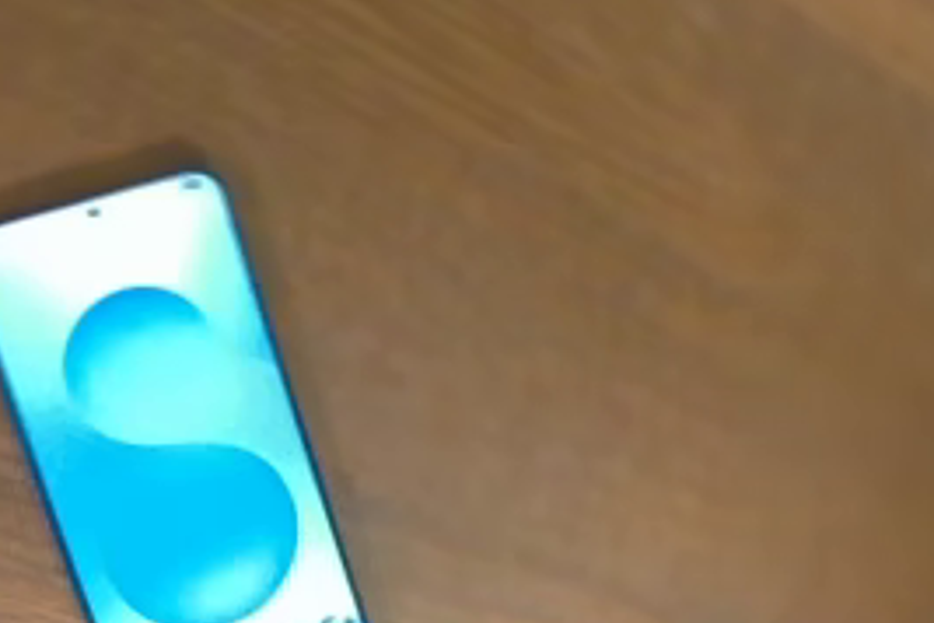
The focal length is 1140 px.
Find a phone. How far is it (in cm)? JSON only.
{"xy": [113, 288], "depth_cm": 32.2}
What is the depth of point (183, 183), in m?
0.329
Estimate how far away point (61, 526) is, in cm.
31.7
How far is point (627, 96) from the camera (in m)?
0.405
